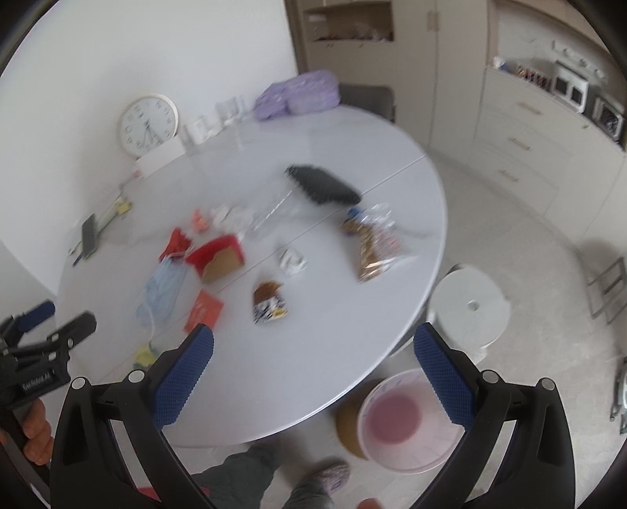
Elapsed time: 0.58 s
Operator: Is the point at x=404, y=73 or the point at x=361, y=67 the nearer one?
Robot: the point at x=404, y=73
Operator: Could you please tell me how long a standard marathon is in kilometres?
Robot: A standard marathon is about 42.2 kilometres long.
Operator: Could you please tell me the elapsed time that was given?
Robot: The elapsed time is 0.58 s.
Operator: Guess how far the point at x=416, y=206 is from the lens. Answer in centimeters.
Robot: 43.7 cm
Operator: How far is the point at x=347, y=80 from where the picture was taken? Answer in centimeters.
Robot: 202.1 cm
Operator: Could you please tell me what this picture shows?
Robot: It shows a white table scattered with wrappers, a face mask and other small items, with a gripper's blue-padded fingers in the foreground.
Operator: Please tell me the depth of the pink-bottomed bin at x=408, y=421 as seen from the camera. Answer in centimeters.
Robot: 55.0 cm
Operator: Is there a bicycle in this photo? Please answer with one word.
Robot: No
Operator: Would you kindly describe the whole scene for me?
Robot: A large white table with a rounded edge stands against a white wall in an indoor room, with litter and small objects spread over it and a round clock near the wall. Pale cabinets and drawers line the back and right side, and an open bin sits on the floor beside the table. Black gripper fingers with blue pads reach in from the bottom of the view.
